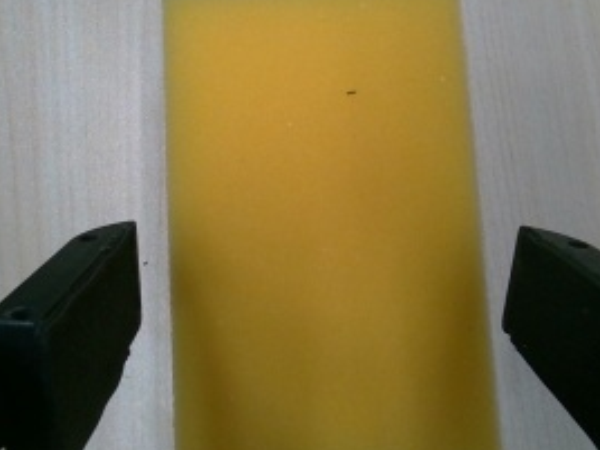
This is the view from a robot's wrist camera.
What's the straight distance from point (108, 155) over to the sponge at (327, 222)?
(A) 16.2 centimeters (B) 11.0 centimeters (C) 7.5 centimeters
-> C
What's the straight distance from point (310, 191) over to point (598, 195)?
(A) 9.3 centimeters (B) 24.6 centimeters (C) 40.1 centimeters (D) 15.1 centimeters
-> A
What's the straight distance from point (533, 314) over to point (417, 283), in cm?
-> 2.6 centimeters
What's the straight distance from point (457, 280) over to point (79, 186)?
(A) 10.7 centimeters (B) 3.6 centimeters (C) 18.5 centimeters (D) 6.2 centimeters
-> A
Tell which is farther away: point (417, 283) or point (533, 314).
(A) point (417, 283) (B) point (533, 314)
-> A
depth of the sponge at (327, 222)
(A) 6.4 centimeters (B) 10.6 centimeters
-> B
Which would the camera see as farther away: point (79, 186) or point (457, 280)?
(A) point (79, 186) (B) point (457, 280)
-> A
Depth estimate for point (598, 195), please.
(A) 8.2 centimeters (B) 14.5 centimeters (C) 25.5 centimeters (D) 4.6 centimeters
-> B
